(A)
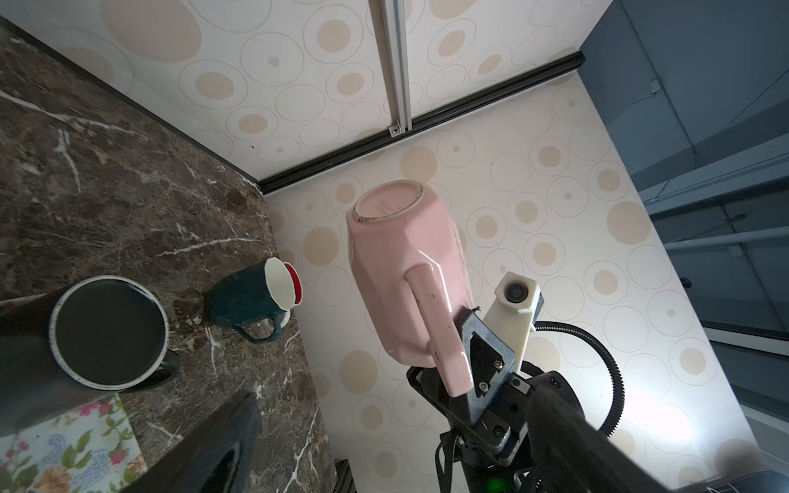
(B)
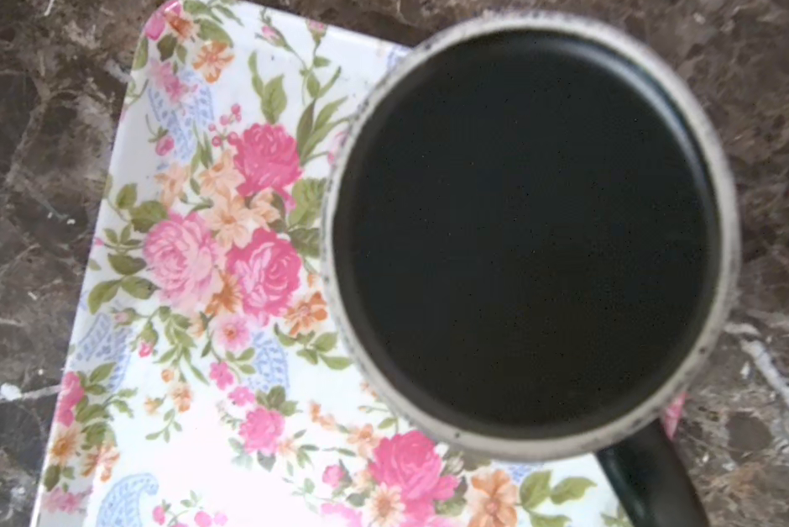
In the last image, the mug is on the right.
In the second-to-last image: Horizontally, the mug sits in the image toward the left.
